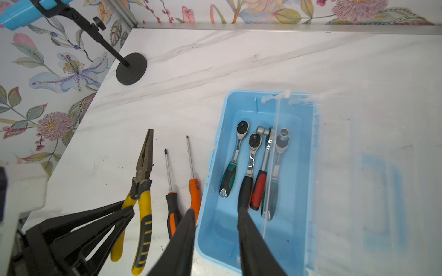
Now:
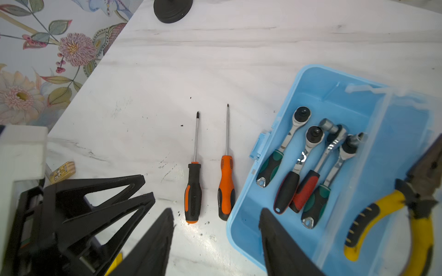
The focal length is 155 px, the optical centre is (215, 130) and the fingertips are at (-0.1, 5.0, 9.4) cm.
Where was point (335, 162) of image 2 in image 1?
[275, 158]
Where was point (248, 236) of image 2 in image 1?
[221, 246]
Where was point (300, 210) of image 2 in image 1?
[259, 207]
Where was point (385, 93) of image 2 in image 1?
[278, 98]
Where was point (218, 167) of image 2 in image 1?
[188, 191]
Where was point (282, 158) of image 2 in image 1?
[236, 167]
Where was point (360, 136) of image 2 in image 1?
[283, 132]
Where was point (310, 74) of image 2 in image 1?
[235, 97]
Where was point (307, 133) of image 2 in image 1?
[249, 141]
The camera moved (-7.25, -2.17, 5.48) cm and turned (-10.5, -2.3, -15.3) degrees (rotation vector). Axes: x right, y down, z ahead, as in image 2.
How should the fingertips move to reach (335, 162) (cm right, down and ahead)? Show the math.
In image 1: (275, 158)
Lens distortion: small
With the camera's turn undone = (275, 158) rotated by (10.5, 2.3, 15.3) degrees = (275, 145)
Disparity in x = 275 - 335 = -60 px
Pixels from centre = 275 - 215 = 60 px
Depth = (focal length × move right - pixels from centre × move ahead) / disparity = (155 × (-7.25) - 60 × 5.48) / (-60) = (-1123.75 - 328.8) / (-60) = -1452.55 / (-60) = 24.2 cm
Right of the camera ≈ 18.9 cm
Down from the camera ≈ 4.7 cm
Offset = (right, down, depth) - fingertips = (18.9, 4.7, 24.2) - (-0.1, 5.0, 9.4) = (19.0, -0.3, 14.8) cm
Would closing now pinch that exact spot? no
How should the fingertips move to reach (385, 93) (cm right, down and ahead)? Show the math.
In image 1: (278, 98)
Lens distortion: small
With the camera's turn undone = (278, 98) rotated by (10.5, 2.3, 15.3) degrees = (299, 87)
Disparity in x = 299 - 385 = -86 px
Pixels from centre = 299 - 215 = 84 px
Depth = (focal length × move right - pixels from centre × move ahead) / disparity = (155 × (-7.25) - 84 × 5.48) / (-86) = (-1123.75 - 460.32) / (-86) = -1584.07 / (-86) = 18.4 cm
Right of the camera ≈ 20.3 cm
Down from the camera ≈ -4.1 cm
Offset = (right, down, depth) - fingertips = (20.3, -4.1, 18.4) - (-0.1, 5.0, 9.4) = (20.4, -9.1, 9.0) cm
Would closing now pinch that exact spot? no
